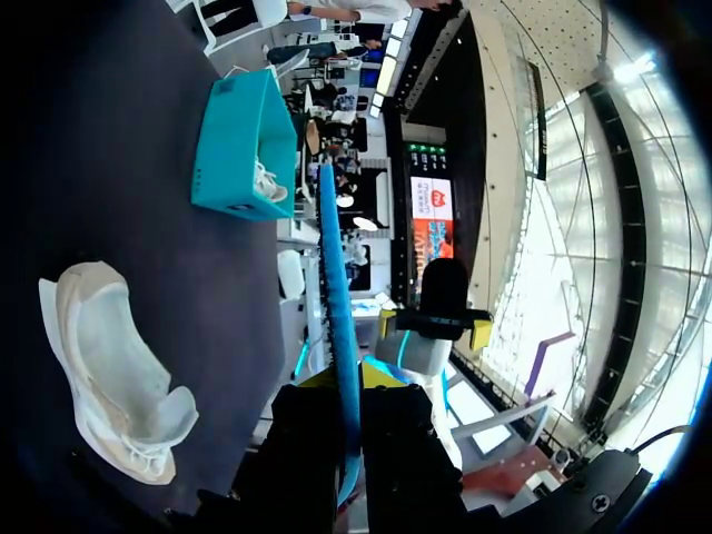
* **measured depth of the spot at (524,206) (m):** 4.21
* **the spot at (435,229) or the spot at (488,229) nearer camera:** spot at (488,229)
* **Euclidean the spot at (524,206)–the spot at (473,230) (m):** 1.64
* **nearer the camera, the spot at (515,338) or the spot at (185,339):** spot at (185,339)
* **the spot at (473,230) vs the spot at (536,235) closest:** spot at (536,235)
